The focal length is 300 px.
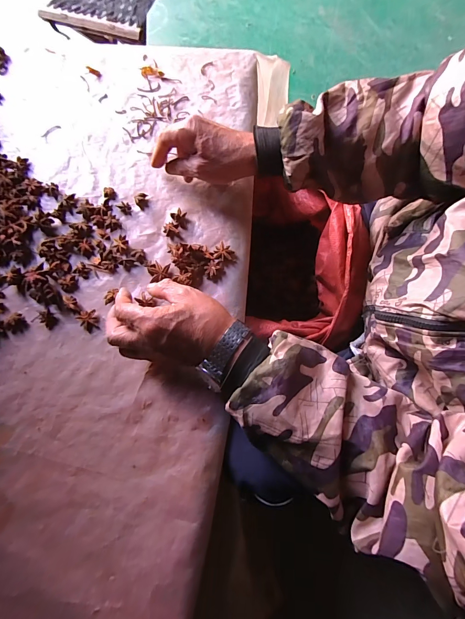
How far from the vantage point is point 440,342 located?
273 millimetres

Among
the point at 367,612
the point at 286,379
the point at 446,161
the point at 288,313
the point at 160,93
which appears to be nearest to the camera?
the point at 286,379

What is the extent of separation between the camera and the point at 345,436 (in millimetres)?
279

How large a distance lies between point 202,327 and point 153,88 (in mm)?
428

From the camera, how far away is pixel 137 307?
0.313 m

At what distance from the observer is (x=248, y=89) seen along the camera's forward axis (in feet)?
1.586

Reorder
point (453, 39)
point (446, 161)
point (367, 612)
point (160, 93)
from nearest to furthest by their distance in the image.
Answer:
point (446, 161) → point (160, 93) → point (367, 612) → point (453, 39)

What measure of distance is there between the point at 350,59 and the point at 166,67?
39.00 inches

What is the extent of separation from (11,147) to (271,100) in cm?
53.2

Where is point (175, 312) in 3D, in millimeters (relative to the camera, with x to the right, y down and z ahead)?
(-56, 4, 302)

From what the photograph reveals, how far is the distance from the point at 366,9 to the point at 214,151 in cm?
151.3

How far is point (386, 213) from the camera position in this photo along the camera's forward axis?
0.476 m

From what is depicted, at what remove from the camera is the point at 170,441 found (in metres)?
0.348

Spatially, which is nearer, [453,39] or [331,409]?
[331,409]

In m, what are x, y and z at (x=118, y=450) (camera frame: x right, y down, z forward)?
(-0.128, 0.160, 0.348)

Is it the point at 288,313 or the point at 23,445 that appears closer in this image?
the point at 23,445

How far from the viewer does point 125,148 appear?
1.526 feet

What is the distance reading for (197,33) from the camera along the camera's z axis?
128.9 cm

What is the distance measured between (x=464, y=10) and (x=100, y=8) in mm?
1449

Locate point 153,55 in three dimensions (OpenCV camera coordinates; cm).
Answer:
(-13.1, -42.2, 50.8)

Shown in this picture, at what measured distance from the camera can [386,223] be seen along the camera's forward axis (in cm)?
47.1

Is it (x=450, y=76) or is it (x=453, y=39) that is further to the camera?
(x=453, y=39)

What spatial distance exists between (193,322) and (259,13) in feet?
5.476
